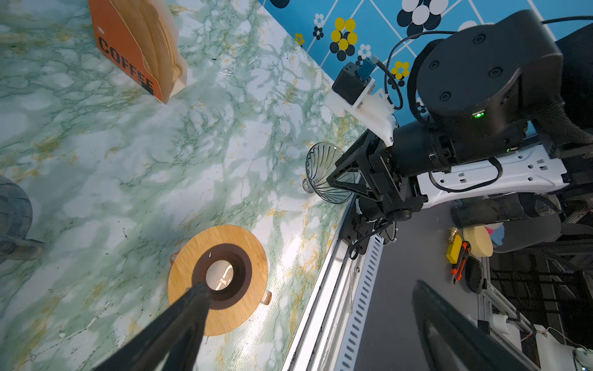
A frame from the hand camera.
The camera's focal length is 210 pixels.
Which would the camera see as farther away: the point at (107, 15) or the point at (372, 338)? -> the point at (372, 338)
